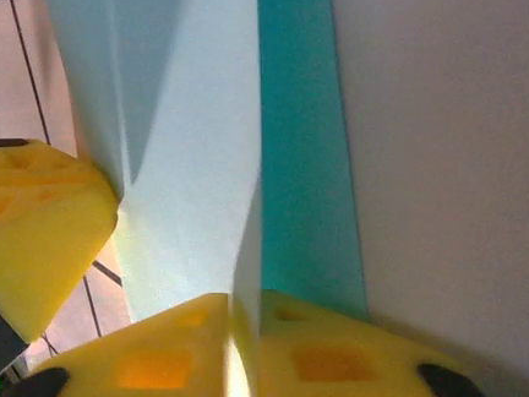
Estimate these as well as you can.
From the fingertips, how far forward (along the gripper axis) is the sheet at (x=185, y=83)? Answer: It's 2.3 cm.
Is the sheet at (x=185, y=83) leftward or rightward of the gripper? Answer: Hmm, left.
